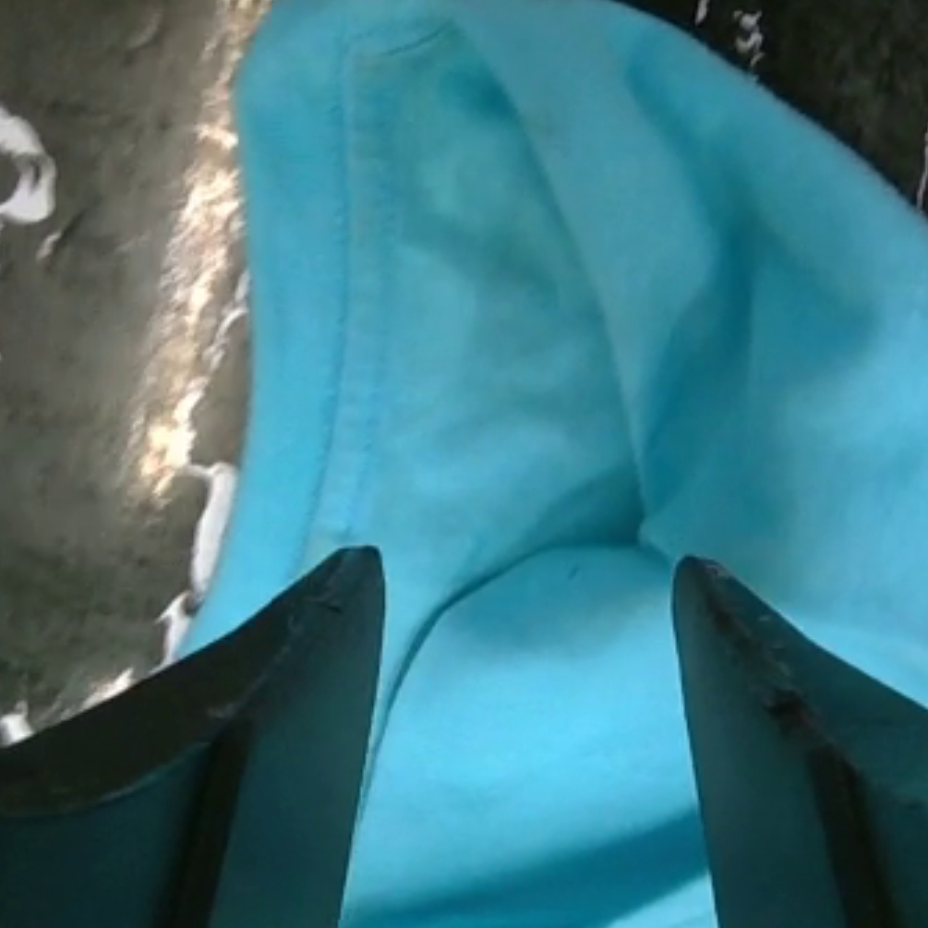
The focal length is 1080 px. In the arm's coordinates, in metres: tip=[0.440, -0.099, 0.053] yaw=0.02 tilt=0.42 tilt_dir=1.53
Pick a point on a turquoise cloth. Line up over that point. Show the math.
Turquoise cloth: pixel (596, 322)
Going straight down, the gripper lands at: (524, 450)
Error right in the picture ≈ 0.011 m
Error up in the picture ≈ 0.025 m
Picture right, in the arm's axes = (cos(yaw), sin(yaw)) = (cos(0.02), sin(0.02)) = (1.000, 0.020)
Picture up, in the arm's axes = (-sin(yaw), cos(yaw)) = (-0.020, 1.000)
Move = error right × picture right + error up × picture up = 0.011 × (1.000, 0.020) + 0.025 × (-0.020, 1.000) = (0.010, 0.025) m
New position = tip + move = (0.440, -0.099) + (0.010, 0.025) = (0.450, -0.074) m
Length of the move = √(0.010² + 0.025²) = 0.027 m
Already lined up (within 0.02 m)? 0.027 ≥ 0.02, so no
